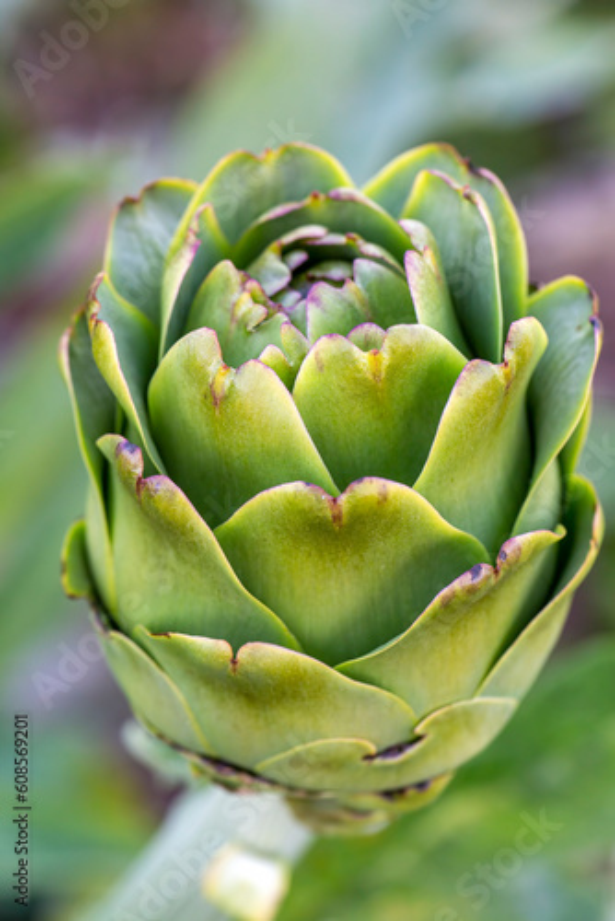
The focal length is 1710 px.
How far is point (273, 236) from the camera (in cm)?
28.7
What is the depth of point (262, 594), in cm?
26.0
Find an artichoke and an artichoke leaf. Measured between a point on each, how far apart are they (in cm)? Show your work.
Artichoke: at (332, 470), depth: about 26.0 cm
Artichoke leaf: at (89, 431), depth: about 27.5 cm
Gap in the image plane: about 3.9 cm
Depth gap = 27.5 - 26.0 = 1.5 cm
Distance = sqrt(gap in the image plane^2 + depth gap^2) = sqrt(3.9^2 + 1.5^2) = 4.2 cm
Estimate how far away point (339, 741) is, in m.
0.260
